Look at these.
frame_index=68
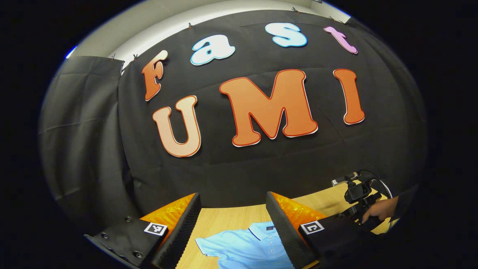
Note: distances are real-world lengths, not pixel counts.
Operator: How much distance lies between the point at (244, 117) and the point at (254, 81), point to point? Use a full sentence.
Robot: Taking depth into account, the point at (244, 117) and the point at (254, 81) are 19.2 cm apart.
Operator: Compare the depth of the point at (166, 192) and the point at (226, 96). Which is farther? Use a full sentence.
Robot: Out of the point at (166, 192) and the point at (226, 96), the one further from the camera is the point at (166, 192).
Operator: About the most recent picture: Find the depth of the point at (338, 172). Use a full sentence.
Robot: In camera coordinates, the point at (338, 172) has a depth of 49.5 cm.
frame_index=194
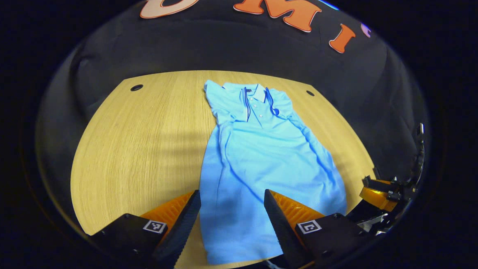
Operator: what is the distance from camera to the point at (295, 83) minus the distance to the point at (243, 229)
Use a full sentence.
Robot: From the viewpoint, the point at (295, 83) is farther than the point at (243, 229) by approximately 48.2 cm.
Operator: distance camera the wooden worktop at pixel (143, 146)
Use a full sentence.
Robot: The wooden worktop at pixel (143, 146) is at a depth of 23.1 cm.
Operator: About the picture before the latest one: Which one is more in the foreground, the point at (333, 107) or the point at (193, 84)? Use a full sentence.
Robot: Of the point at (333, 107) and the point at (193, 84), the lower depth value goes to the point at (333, 107).
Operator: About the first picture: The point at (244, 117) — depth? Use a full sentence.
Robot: The z-distance from the camera to the point at (244, 117) is 55.0 cm.
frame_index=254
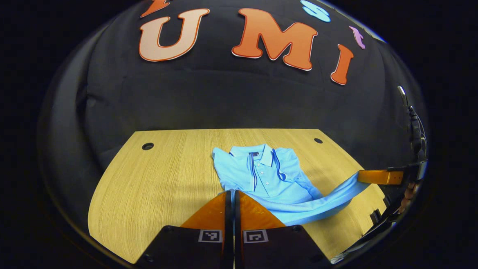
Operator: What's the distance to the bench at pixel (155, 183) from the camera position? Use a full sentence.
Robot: The bench at pixel (155, 183) sits 30.2 cm from the camera.
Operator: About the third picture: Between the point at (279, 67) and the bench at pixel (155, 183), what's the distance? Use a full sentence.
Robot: Taking depth into account, the point at (279, 67) and the bench at pixel (155, 183) are 65.8 cm apart.
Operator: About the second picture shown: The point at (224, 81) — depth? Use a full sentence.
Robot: The estimated depth of the point at (224, 81) from the camera is 48.4 cm.
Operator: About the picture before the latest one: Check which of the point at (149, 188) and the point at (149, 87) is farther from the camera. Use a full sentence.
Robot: Measured from the camera, the farther of the point at (149, 188) and the point at (149, 87) is the point at (149, 87).
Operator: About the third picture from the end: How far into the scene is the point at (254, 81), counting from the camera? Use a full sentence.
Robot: Seen from the camera, the point at (254, 81) lies at a depth of 53.2 cm.
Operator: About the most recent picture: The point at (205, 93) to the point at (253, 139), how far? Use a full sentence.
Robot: The real-world distance between the point at (205, 93) and the point at (253, 139) is approximately 30.7 cm.
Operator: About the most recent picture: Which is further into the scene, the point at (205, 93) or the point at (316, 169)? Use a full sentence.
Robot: Measured from the camera, the farther of the point at (205, 93) and the point at (316, 169) is the point at (205, 93).
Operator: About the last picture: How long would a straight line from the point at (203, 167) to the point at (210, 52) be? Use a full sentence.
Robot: The distance separating the point at (203, 167) and the point at (210, 52) is roughly 47.7 cm.
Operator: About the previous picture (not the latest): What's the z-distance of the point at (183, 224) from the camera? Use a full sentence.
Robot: The estimated depth of the point at (183, 224) from the camera is 7.5 cm.
